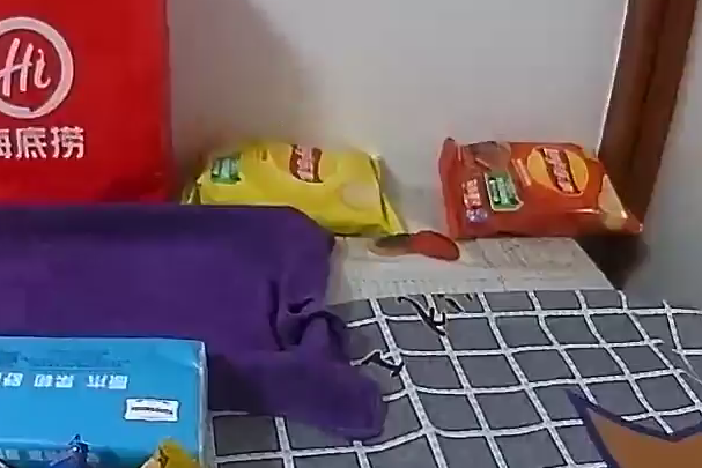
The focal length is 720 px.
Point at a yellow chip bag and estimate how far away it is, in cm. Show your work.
Location: (335, 188)
Opposite edges: (199, 176), (385, 196)
Apparent size = sqrt((385 - 199)^2 + (196 - 176)^2) = 187 px
Actual size ≈ 16.4 cm
Distance from the camera = focal length * actual size / apparent size = 720 * 16.4 / 187 = 63.1 cm
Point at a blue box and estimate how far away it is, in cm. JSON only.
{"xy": [14, 402], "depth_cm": 33.5}
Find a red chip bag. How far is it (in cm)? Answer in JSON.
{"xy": [541, 188], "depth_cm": 64.9}
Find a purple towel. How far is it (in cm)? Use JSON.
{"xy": [227, 277], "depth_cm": 53.8}
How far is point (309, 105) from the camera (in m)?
0.673
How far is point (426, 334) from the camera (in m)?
0.498
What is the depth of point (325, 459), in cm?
39.5
